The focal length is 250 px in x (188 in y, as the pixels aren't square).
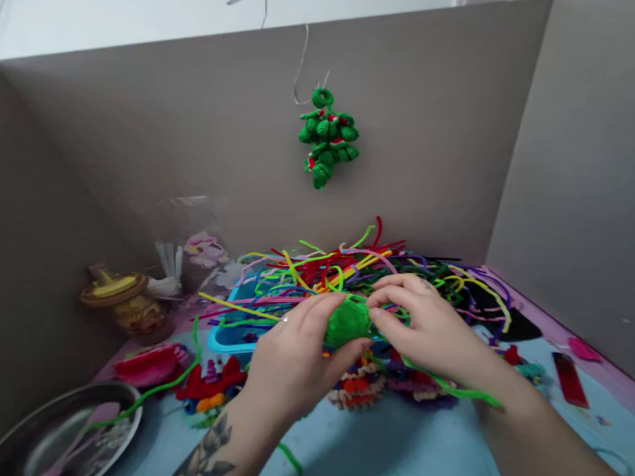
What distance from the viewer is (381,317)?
245 mm

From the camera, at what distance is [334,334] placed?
251 millimetres

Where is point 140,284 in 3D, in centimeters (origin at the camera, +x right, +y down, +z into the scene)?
(-30.0, 10.5, 44.8)

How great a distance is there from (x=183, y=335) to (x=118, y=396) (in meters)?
0.131

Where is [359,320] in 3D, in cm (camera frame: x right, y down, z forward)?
(4.2, 10.8, 25.1)

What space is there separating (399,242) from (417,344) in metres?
0.347

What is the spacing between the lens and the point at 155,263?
0.559m

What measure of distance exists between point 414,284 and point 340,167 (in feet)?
1.214

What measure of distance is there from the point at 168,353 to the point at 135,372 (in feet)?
0.140

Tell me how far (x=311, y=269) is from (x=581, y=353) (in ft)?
1.459

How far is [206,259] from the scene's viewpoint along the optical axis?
1.799 ft

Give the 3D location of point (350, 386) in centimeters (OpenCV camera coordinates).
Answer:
(4.4, 25.5, 33.6)

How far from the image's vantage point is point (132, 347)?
0.494 metres

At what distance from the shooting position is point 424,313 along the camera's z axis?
21.7cm

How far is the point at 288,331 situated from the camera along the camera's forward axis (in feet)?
0.738

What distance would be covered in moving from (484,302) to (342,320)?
0.366 meters

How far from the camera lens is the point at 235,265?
57.9 centimetres

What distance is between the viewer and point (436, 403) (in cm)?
32.7
